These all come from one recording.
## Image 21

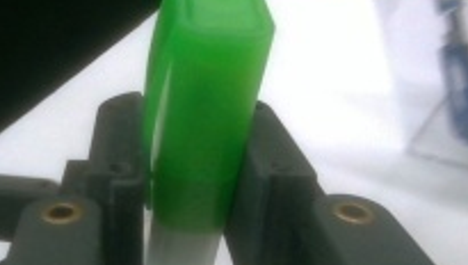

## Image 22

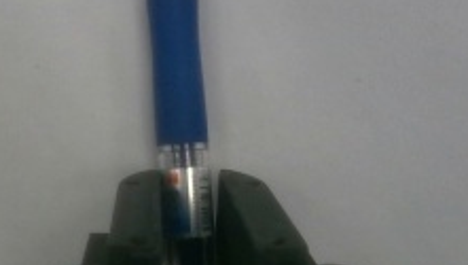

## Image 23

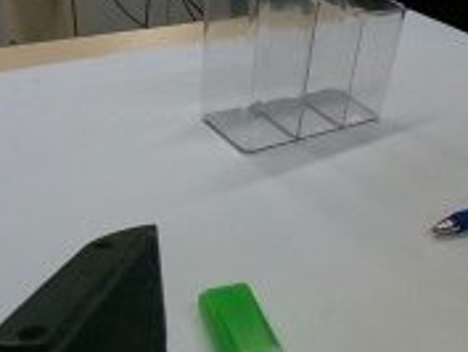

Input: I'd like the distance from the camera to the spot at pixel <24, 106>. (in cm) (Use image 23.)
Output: 41.4 cm
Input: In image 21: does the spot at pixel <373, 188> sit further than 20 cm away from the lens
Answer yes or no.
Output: yes
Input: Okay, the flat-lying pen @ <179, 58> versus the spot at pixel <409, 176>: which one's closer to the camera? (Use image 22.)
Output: the flat-lying pen @ <179, 58>
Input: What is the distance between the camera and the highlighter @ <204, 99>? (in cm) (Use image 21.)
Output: 7.8 cm
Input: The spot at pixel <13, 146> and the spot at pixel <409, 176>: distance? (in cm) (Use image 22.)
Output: 9.7 cm
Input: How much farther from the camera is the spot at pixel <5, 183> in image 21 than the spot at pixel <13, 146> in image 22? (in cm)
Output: 5.3 cm
